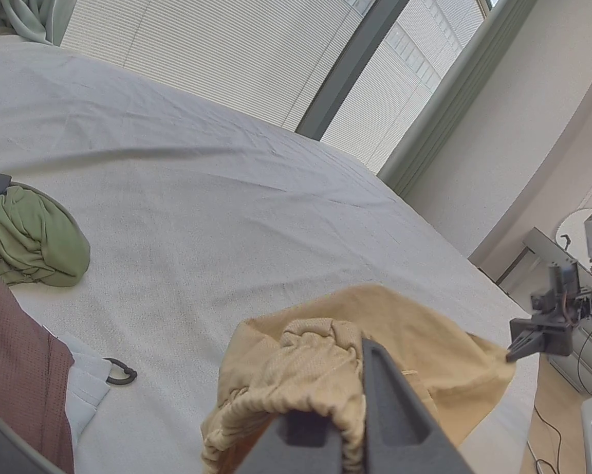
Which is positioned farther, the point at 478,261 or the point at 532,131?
the point at 478,261

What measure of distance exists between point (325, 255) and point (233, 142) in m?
0.463

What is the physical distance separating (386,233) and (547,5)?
8.640 ft

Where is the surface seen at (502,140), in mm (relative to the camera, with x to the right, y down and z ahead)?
(1568, -722, 1561)

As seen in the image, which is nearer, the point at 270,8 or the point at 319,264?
the point at 319,264

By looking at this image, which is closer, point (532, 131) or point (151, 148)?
point (151, 148)

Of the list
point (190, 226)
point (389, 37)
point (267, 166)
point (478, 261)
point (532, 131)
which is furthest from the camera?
point (478, 261)

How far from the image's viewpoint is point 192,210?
437 millimetres

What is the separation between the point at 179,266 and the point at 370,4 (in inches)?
65.08

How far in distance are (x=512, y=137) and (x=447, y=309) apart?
181.7 cm

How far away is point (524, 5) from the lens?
1.144m

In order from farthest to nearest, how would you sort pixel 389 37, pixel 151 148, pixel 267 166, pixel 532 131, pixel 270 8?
pixel 532 131 > pixel 389 37 > pixel 270 8 > pixel 267 166 > pixel 151 148

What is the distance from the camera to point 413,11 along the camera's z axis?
1.145m

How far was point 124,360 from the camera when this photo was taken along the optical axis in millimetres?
220

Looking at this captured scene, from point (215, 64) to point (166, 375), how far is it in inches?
50.15

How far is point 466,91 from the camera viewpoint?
1.586m

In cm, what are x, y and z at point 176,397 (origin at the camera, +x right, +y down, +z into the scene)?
(-11.1, 14.5, 22.0)

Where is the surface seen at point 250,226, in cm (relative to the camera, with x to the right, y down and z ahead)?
(-8.3, -1.8, 48.7)

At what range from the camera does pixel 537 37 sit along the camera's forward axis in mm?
1216

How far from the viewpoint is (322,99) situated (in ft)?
4.592

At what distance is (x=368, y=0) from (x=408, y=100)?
748 millimetres

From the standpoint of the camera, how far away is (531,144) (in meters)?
1.401

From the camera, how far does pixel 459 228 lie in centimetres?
185.3
